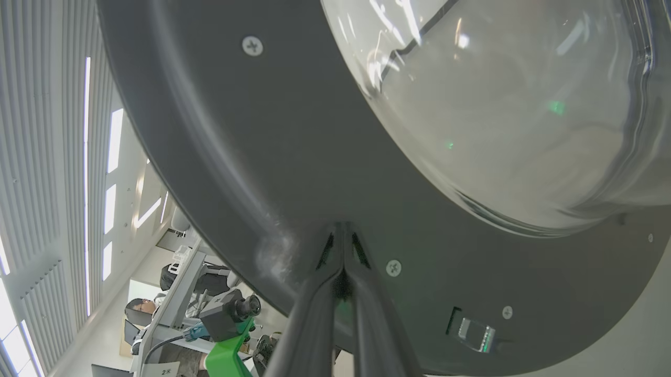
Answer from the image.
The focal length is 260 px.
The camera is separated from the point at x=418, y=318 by 13 cm.
